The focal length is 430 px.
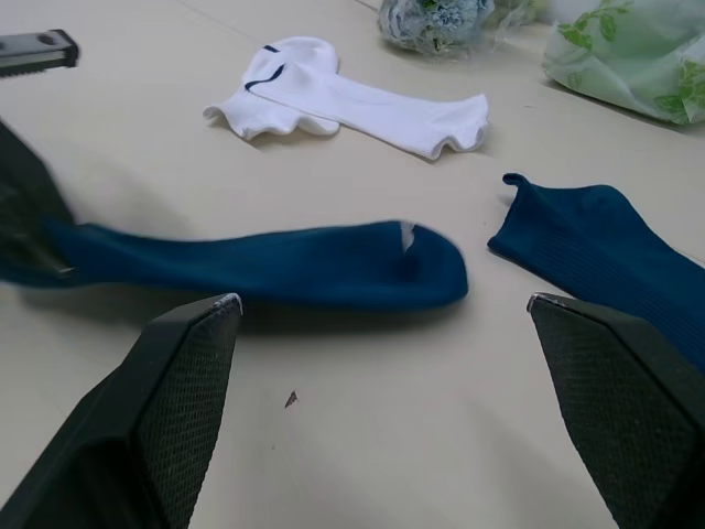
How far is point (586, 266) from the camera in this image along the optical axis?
21.8cm

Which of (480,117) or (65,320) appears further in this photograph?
(480,117)

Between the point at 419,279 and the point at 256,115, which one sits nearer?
the point at 419,279

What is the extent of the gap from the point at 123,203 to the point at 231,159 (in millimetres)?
71

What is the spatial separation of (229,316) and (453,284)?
12.4 cm

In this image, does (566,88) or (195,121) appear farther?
(566,88)

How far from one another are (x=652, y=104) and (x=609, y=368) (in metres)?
0.40

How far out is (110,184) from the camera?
241 millimetres

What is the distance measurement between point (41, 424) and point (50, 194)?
0.08m

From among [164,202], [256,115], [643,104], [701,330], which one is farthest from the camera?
[643,104]

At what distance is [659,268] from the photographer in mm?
219

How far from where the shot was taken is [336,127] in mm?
308

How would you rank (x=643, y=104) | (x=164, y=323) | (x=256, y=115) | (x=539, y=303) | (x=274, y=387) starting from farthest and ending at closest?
(x=643, y=104) → (x=256, y=115) → (x=274, y=387) → (x=539, y=303) → (x=164, y=323)

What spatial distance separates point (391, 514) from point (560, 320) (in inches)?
3.18

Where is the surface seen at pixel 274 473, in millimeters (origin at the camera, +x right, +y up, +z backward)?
(-23, -64, -131)

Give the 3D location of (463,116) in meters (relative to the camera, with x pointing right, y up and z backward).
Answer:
(0.087, 0.114, -0.330)

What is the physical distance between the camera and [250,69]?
37.5 centimetres

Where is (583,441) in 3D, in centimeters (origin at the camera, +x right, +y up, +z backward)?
(4.5, -3.4, -8.1)

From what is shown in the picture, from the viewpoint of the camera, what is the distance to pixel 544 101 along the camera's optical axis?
397 millimetres

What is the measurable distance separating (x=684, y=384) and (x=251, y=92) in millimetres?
339

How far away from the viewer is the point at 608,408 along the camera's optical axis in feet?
0.24

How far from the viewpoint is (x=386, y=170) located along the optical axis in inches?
10.98

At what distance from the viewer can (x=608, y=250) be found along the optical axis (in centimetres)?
22.7
